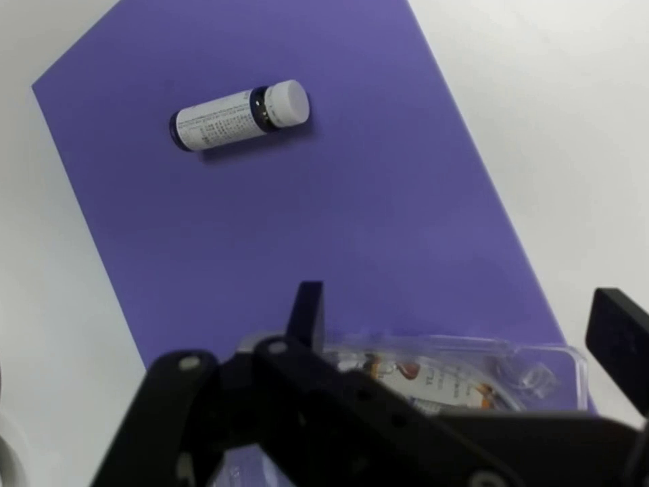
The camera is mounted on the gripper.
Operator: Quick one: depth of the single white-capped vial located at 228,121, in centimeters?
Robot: The depth is 27 centimeters.
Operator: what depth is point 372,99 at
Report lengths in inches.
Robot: Its depth is about 10 inches.
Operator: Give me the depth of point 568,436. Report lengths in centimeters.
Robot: Depth: 9 centimeters.
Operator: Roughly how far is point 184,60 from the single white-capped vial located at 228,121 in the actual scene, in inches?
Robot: Close to 3 inches.
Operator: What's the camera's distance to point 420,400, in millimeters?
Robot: 230 millimeters.
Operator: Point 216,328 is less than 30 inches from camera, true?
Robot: Yes.
